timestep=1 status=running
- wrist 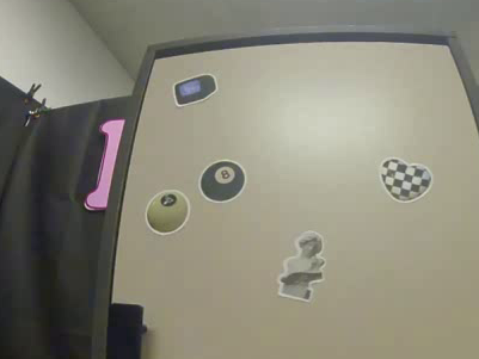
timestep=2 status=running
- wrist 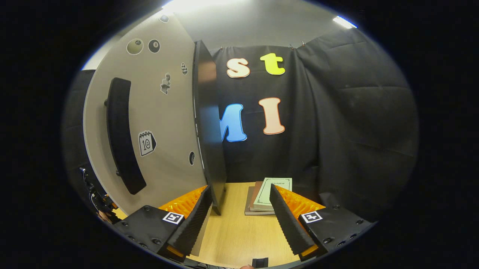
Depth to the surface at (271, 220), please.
Around 41.5 centimetres.
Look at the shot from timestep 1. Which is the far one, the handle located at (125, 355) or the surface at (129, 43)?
The surface at (129, 43).
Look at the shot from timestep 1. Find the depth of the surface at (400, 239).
Around 29.7 centimetres.
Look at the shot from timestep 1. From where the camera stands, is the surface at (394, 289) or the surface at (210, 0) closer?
The surface at (394, 289).
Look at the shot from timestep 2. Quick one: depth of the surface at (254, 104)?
Around 80.5 centimetres.
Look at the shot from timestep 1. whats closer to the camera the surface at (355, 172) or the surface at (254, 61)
The surface at (355, 172).
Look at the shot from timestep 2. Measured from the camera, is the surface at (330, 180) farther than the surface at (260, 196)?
Yes.
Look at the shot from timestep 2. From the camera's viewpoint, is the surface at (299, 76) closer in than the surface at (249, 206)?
No.
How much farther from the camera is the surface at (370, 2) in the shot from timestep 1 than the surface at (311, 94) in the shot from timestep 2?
111.0 centimetres.
